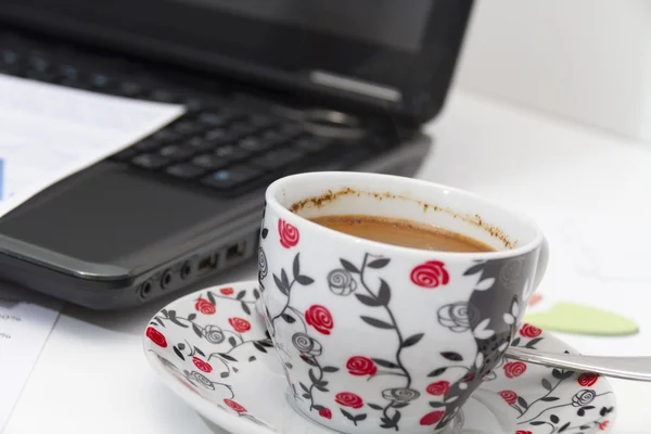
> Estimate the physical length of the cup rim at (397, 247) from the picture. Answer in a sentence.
The longest visible dimension of the cup rim at (397, 247) is 0.091m.
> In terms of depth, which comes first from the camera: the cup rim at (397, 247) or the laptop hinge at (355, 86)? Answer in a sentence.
Of the cup rim at (397, 247) and the laptop hinge at (355, 86), the lower depth value goes to the cup rim.
